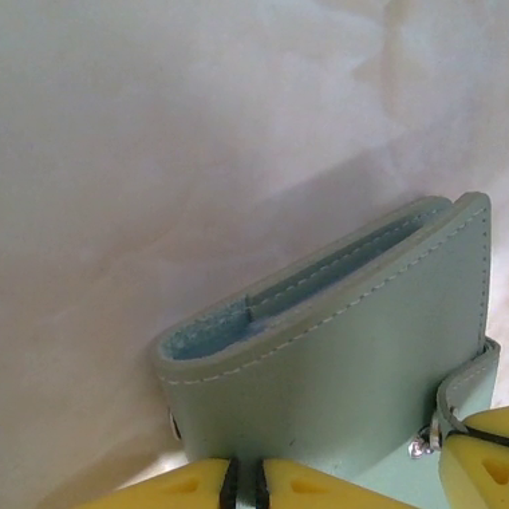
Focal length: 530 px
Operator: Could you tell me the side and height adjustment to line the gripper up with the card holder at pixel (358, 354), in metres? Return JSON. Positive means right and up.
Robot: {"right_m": 0.020, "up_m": 0.021}
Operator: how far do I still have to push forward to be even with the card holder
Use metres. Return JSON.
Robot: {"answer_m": 0.010}
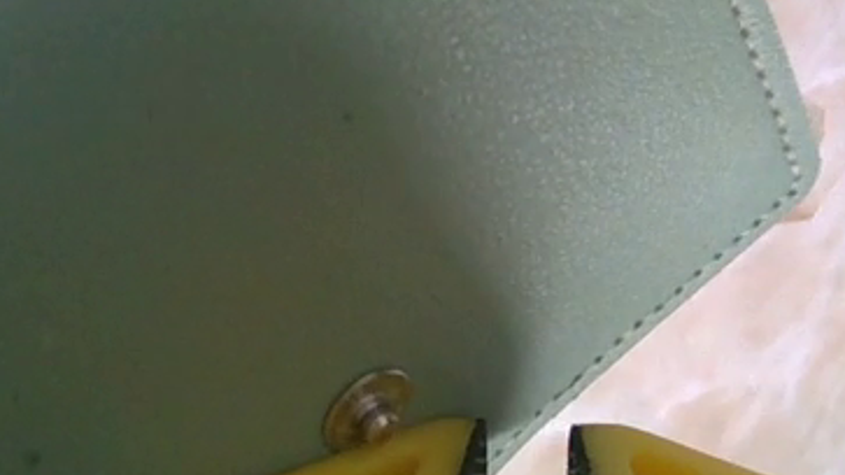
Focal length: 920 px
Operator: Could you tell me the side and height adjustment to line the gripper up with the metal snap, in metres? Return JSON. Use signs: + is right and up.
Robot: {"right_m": -0.015, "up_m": 0.013}
